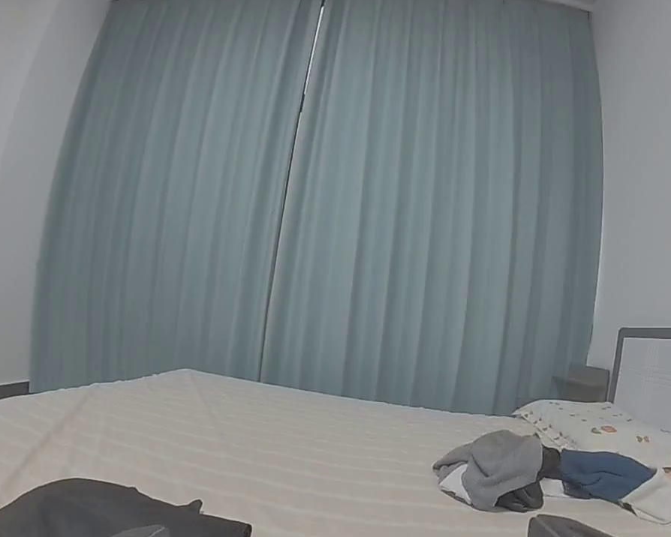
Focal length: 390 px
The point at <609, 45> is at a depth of 1.8 meters.
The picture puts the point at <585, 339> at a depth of 1.8 meters.
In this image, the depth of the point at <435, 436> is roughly 1.1 meters.
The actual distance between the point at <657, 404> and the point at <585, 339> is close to 0.7 meters.
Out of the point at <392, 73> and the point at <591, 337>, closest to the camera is the point at <591, 337>.
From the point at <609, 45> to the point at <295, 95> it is 1.8 meters.
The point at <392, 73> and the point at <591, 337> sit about 1.8 meters from each other.
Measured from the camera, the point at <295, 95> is 2.2 meters away.
